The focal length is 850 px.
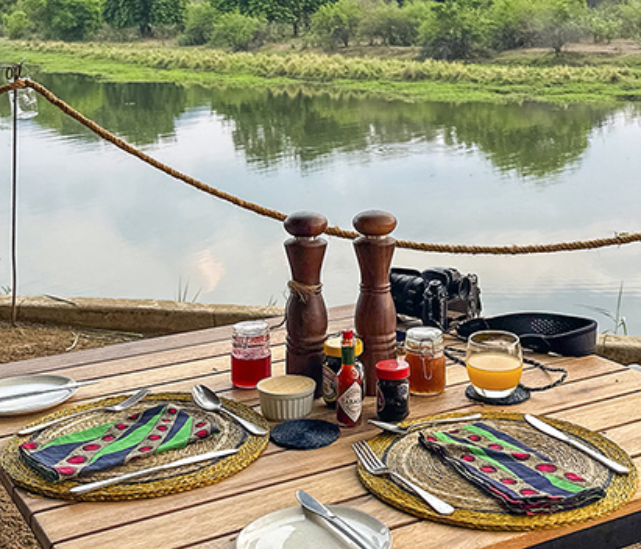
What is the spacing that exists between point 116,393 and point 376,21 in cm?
481

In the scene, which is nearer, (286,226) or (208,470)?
(208,470)

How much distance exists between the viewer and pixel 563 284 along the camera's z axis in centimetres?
695

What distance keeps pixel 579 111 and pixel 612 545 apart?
552cm

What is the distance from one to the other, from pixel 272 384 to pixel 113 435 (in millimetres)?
234

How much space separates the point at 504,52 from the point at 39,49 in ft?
10.9

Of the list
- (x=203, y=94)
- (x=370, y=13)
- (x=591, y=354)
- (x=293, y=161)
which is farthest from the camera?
(x=293, y=161)

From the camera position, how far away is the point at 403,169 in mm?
9843

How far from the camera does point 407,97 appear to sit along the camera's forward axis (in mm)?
7826

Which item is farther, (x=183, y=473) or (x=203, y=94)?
(x=203, y=94)

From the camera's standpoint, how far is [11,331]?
3.67 metres

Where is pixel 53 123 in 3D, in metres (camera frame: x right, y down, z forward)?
(-3.66, -2.08, 12.00)

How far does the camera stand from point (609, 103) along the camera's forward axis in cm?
566

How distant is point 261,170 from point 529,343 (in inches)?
379

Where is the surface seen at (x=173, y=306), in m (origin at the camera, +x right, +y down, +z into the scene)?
(-0.61, 0.13, 3.63)

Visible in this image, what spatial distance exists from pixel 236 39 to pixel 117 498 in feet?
18.3

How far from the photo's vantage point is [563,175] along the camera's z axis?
8.55 metres

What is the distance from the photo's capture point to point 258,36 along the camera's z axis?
20.3ft

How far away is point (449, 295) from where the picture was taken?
1.59m

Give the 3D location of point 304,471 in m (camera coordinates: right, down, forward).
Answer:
(-0.02, 0.24, 1.07)

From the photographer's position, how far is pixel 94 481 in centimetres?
105

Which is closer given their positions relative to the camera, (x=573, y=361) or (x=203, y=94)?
(x=573, y=361)

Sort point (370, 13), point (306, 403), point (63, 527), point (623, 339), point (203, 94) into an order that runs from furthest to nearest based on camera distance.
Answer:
1. point (203, 94)
2. point (370, 13)
3. point (623, 339)
4. point (306, 403)
5. point (63, 527)
